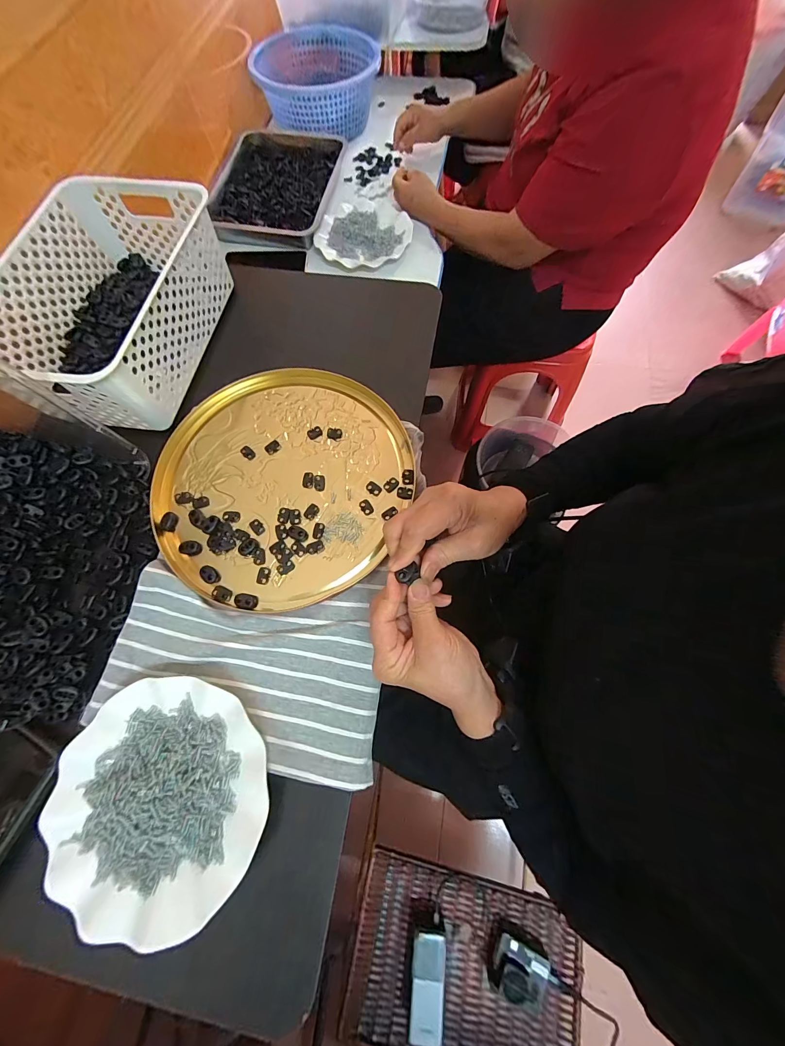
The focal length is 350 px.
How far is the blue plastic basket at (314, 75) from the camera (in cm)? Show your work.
Edge pixels: (246, 64), (380, 64)
Real size ≈ 29.6 cm
Apparent size = 380 - 246 = 134 px
Depth = focal length · real size / apparent size = 350 · 29.6 / 134 = 77.3 cm
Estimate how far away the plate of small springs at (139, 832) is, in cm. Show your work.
Edge pixels: (153, 678), (153, 954)
Real size ≈ 23.9 cm
Apparent size = 954 - 678 = 276 px
Depth = focal length · real size / apparent size = 350 · 23.9 / 276 = 30.3 cm
